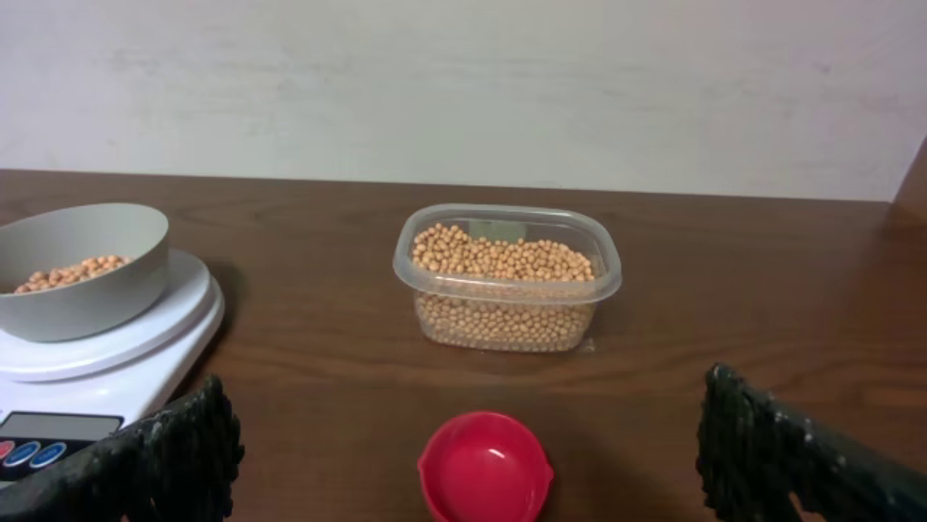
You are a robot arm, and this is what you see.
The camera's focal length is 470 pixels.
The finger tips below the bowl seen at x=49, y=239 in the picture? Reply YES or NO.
YES
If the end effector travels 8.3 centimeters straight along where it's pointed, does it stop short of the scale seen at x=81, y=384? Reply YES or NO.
YES
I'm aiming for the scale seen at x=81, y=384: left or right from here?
left
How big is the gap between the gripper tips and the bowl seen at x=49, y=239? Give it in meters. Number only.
0.39
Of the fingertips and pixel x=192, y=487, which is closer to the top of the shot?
the fingertips
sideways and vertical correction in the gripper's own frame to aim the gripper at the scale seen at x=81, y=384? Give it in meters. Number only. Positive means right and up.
[-0.23, -0.12]
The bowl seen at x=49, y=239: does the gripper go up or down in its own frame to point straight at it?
down
